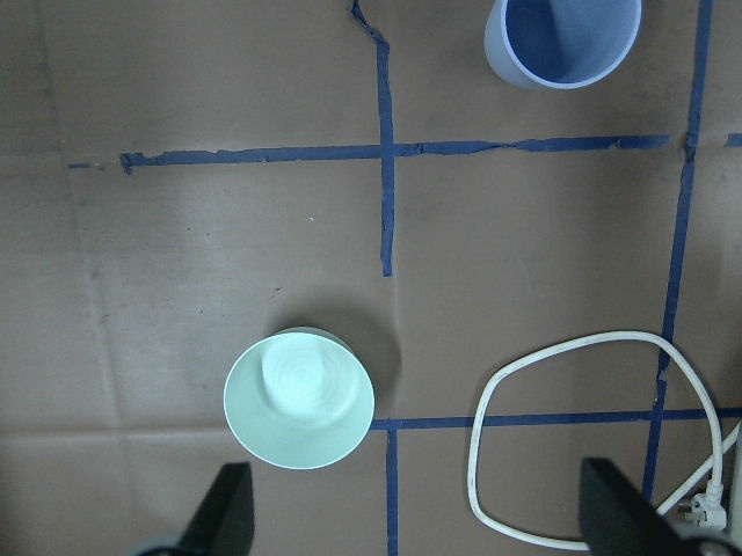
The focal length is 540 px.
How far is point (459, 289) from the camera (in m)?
0.45
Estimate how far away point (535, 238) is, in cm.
43.6
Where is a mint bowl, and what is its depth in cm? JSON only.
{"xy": [298, 397], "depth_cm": 47.0}
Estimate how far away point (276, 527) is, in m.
0.51
